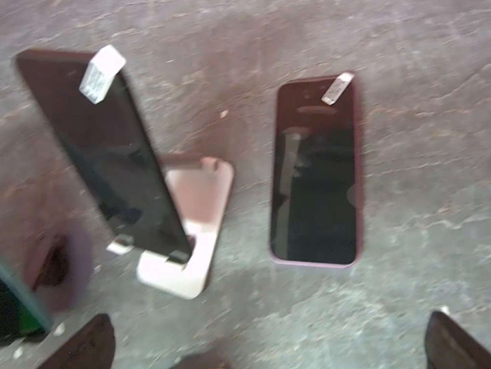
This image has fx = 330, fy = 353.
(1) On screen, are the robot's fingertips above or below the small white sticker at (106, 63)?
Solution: below
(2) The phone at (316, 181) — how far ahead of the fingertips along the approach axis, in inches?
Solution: about 6.6 in
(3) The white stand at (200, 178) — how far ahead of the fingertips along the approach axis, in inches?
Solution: about 7.7 in
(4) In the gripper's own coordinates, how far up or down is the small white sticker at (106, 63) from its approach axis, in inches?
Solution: up 2.2 in
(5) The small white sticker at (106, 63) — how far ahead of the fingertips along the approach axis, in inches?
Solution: about 3.3 in
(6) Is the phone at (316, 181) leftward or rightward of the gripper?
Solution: right
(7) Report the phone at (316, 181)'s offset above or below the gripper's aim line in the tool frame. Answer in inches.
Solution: down 2.1 in
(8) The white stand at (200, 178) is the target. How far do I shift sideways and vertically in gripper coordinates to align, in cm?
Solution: left 6.1 cm and down 6.9 cm
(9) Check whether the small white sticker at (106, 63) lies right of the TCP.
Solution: no
